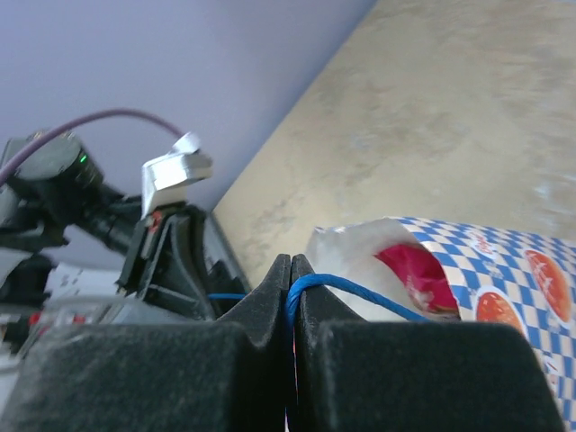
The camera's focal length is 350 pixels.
(1) Say the depth of the surface at (376, 32). Answer in m.
Solution: About 0.735 metres.
(2) Relative to the camera, is the surface at (274, 409) farther off than the surface at (450, 55)?
Solution: No.
(3) Looking from the camera, how much further away is the surface at (59, 65) than the surface at (66, 213) (m)?
Solution: About 0.265 metres.
(4) does the camera sit more than 0.3 metres from the surface at (334, 211)
Solution: Yes.
(5) What's the range from the camera to the surface at (542, 151) (m)?
Solution: About 0.468 metres.
